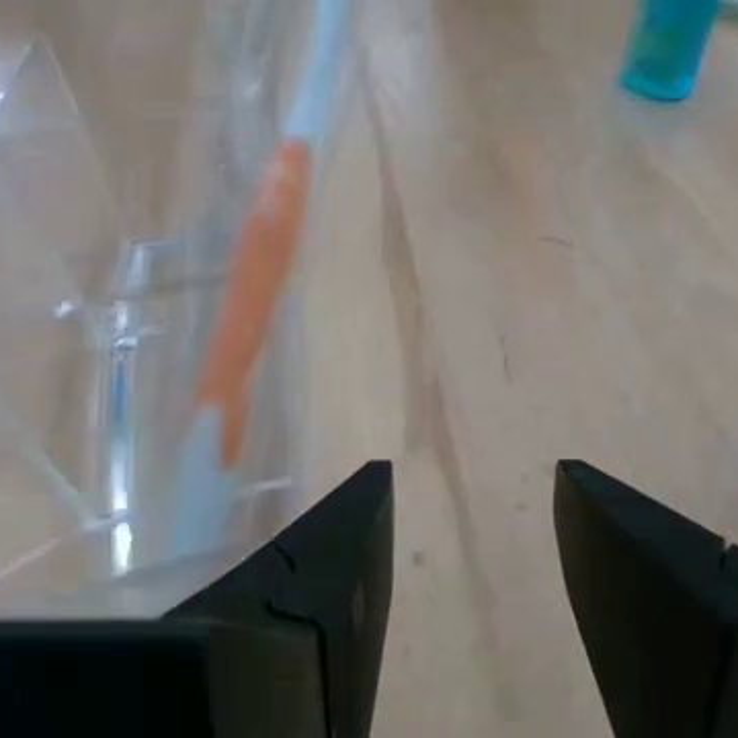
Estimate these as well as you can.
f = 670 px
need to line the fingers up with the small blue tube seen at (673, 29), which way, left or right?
Right.
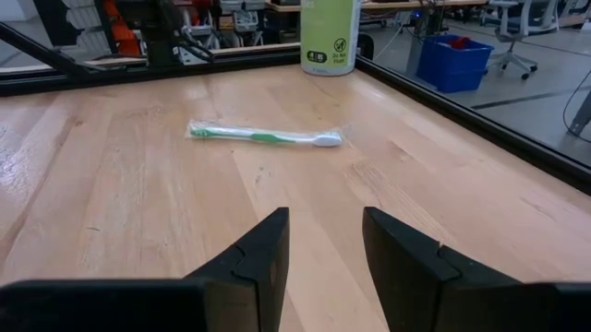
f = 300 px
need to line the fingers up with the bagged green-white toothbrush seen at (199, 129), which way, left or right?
Left.
